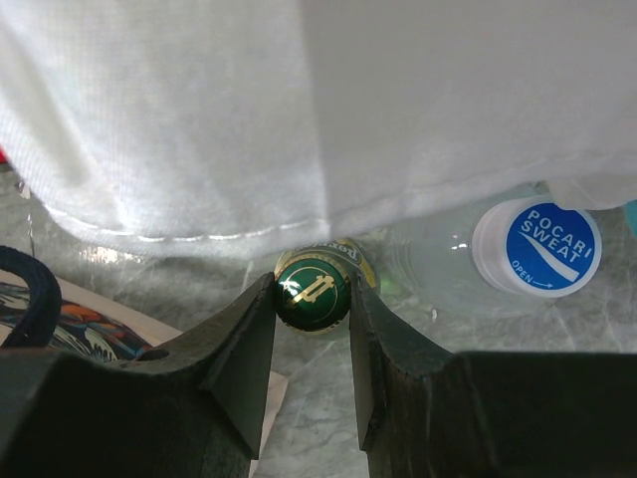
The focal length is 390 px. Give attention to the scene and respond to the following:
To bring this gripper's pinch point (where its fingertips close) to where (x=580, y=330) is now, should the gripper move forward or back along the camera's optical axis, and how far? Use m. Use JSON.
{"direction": "forward", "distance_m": 0.156}

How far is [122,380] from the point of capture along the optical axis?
1.72 inches

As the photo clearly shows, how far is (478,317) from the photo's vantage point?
310 millimetres

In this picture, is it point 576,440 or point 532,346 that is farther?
point 532,346

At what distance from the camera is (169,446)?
2.40 inches

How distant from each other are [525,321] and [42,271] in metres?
0.32

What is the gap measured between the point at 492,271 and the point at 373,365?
0.06 metres

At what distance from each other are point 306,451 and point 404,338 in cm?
27.6

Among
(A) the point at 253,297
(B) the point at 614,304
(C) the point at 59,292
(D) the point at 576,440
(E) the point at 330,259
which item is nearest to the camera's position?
(D) the point at 576,440

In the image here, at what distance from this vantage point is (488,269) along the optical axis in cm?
12.1

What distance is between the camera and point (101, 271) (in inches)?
13.14

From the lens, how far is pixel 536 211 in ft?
0.36

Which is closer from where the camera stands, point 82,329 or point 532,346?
point 82,329

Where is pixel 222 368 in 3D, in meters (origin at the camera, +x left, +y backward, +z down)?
(0.021, -0.080, 0.027)

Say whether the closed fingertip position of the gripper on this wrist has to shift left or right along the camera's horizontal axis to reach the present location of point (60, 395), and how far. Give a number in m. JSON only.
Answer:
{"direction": "left", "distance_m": 0.021}

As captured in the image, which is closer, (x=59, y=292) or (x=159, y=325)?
(x=59, y=292)

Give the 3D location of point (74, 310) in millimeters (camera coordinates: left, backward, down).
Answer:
(169, -260, 49)

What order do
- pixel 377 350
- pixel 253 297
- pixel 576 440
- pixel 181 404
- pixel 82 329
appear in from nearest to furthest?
pixel 576 440 → pixel 181 404 → pixel 377 350 → pixel 253 297 → pixel 82 329

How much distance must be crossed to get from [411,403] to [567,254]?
0.278 feet

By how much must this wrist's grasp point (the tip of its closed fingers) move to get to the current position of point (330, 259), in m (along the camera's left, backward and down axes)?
(-0.007, 0.004, -0.010)

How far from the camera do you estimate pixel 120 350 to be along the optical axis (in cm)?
24.8

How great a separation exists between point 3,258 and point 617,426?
0.856ft

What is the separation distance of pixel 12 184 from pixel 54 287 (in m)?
0.24

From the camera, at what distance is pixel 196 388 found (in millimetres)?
67

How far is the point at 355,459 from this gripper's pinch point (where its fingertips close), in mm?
230

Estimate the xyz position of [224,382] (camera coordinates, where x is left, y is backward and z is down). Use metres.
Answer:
(0.022, -0.082, 0.031)

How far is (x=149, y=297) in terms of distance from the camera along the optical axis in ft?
1.08
